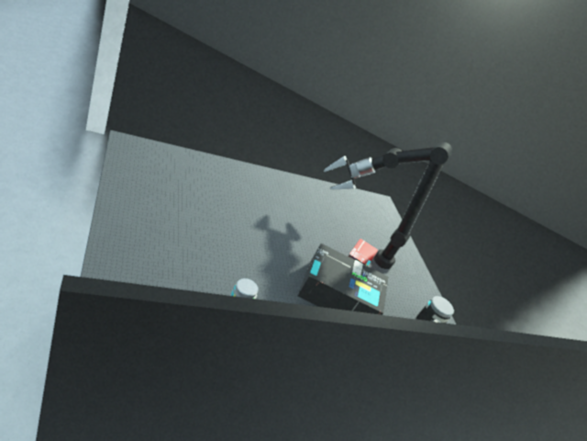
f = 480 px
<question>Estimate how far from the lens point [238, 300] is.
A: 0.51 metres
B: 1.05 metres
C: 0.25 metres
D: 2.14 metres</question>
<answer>A</answer>
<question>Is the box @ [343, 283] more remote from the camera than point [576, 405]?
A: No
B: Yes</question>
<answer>B</answer>
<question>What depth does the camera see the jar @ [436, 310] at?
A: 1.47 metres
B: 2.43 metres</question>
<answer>A</answer>
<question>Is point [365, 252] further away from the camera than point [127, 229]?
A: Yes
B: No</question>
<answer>A</answer>
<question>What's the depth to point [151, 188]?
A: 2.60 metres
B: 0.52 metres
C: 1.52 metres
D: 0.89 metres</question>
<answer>C</answer>
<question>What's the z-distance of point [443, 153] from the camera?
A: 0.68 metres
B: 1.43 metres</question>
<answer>B</answer>
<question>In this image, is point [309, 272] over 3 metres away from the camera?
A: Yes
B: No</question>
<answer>B</answer>
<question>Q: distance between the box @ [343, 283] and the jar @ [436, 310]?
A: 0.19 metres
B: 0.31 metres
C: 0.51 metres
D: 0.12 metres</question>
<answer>B</answer>
